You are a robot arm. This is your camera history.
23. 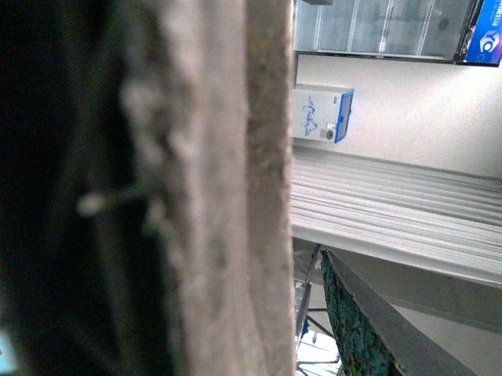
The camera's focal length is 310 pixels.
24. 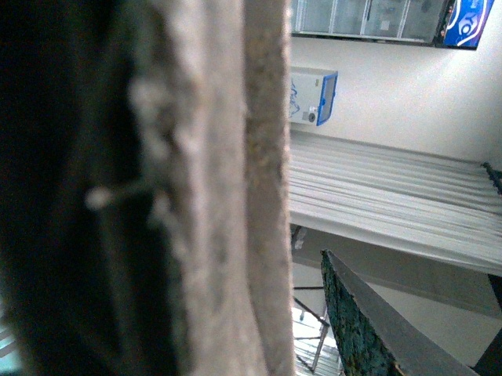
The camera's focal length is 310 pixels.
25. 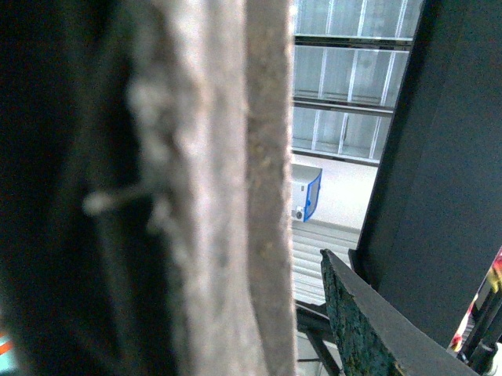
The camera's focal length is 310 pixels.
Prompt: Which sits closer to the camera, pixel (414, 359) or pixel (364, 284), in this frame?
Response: pixel (414, 359)

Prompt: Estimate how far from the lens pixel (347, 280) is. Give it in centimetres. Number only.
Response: 8

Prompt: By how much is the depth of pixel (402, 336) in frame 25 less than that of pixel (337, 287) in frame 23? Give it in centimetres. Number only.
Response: 2

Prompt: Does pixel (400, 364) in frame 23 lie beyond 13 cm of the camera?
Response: No.

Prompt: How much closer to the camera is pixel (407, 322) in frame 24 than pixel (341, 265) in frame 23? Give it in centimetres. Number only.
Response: 2

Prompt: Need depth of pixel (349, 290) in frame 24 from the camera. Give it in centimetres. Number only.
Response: 8

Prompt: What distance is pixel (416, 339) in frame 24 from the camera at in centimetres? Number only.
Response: 7

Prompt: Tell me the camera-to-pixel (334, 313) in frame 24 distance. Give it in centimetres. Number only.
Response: 9

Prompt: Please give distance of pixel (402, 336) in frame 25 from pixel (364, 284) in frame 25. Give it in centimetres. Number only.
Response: 2

